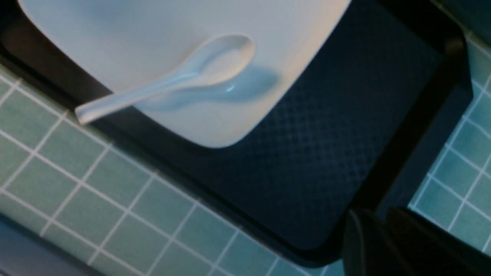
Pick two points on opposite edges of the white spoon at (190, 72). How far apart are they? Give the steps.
Physical size: about 15.9 cm
Edge pixels: (80, 123), (254, 43)
Size in the image = sqrt((254 - 80)^2 + (123 - 43)^2) = 192 px
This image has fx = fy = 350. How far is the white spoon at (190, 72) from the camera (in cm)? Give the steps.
Distance from the camera = focal length * physical size / size in the image = 350 * 15.9 / 192 = 29.0 cm
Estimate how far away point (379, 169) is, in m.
0.348
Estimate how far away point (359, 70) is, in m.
0.361
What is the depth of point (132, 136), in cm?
31.5
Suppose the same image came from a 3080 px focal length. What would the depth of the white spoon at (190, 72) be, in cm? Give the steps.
Distance from the camera = focal length * physical size / size in the image = 3080 * 15.9 / 192 = 255.1 cm
